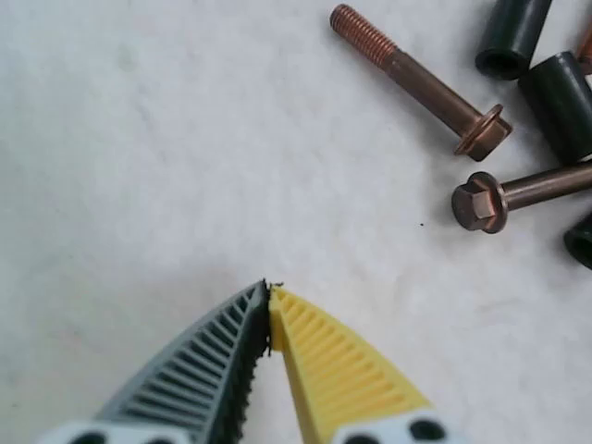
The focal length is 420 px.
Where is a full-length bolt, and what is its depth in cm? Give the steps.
Pixel: (484, 201)
Endpoints: (452, 205), (566, 195)
Size in the image = √((566 - 452)² + (205 - 195)²) = 114 px
Actual size ≈ 3.8 cm
Distance from the camera = focal length × actual size / size in the image = 420 × 3.8 / 114 = 14.0 cm
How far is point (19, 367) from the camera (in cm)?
15.5
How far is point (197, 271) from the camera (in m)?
0.154
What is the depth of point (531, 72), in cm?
14.1
